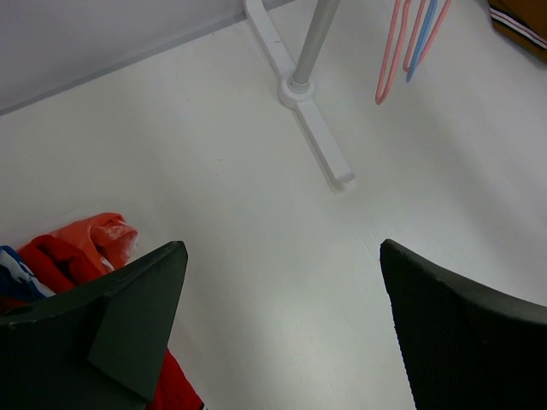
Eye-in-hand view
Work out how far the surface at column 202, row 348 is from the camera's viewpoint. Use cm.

The depth is 47.2 centimeters.

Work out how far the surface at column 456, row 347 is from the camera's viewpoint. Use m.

About 0.083 meters from the camera.

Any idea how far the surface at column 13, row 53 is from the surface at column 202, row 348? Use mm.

Estimated: 491 millimeters.

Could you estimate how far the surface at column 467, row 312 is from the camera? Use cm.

Looks like 7.7 centimeters.

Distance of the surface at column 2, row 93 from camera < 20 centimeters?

no

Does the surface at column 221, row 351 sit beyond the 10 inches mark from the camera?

yes

